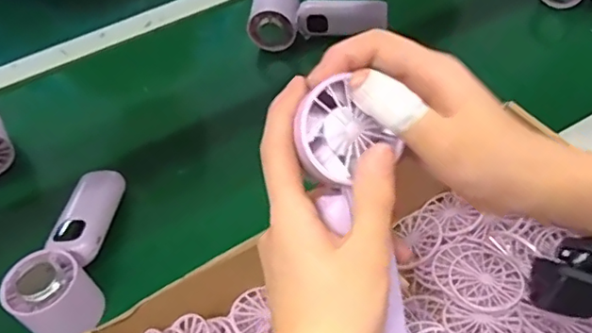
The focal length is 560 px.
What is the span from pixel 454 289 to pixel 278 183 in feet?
0.59

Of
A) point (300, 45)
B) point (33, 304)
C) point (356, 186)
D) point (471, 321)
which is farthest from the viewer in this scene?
point (300, 45)

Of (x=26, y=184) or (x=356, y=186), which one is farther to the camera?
(x=26, y=184)

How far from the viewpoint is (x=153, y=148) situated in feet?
1.96

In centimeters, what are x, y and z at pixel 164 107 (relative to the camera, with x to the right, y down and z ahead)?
(-20.9, -9.5, 90.7)

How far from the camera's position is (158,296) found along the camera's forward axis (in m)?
0.37

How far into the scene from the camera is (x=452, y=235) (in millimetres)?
418

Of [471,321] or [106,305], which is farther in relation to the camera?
[106,305]

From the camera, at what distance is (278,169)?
273 mm

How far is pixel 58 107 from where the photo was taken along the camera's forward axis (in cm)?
80.8

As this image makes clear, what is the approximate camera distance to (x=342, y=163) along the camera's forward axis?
0.904 ft

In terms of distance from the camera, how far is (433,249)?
41.5cm

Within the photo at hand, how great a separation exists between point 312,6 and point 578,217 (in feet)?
1.38

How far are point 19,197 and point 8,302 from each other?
0.20m

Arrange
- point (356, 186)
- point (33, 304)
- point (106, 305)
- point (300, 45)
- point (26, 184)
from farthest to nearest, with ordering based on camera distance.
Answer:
point (300, 45), point (26, 184), point (106, 305), point (33, 304), point (356, 186)

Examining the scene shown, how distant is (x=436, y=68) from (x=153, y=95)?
2.259ft

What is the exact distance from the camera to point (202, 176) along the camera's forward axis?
52.7cm

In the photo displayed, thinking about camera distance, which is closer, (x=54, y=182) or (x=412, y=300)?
(x=412, y=300)

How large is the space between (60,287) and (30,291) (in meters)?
0.02

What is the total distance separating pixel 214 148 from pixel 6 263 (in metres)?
0.21

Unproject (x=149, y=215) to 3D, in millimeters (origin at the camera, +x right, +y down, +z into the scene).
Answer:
(-129, 44, 503)

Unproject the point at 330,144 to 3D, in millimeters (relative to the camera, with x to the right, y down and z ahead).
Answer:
(17, -11, 276)

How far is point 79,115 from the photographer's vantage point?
2.707 feet
